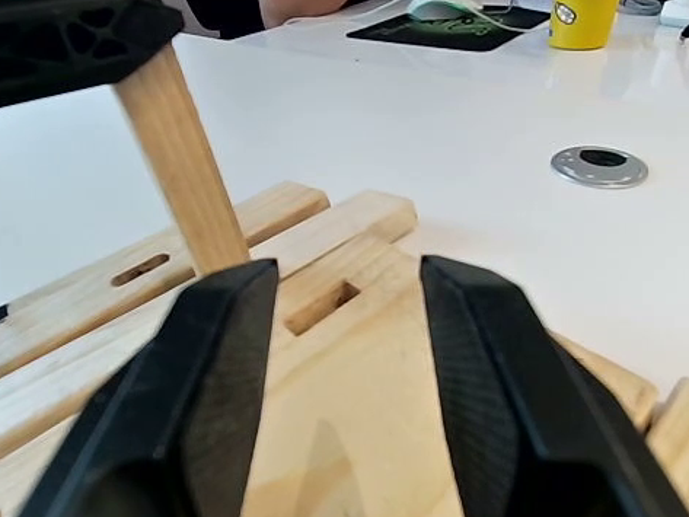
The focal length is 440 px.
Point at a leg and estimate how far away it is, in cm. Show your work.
Location: (181, 169)
Opposite edges: (152, 174), (211, 150)
Span in pixels = √((211 - 152)² + (174 - 150)²) = 64 px
True span ≈ 2.3 cm
Depth = focal length × true span / span in pixels = 440 × 2.3 / 64 = 15.8 cm
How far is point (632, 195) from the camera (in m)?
0.27
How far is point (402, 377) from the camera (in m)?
0.15
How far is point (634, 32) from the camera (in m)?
0.56
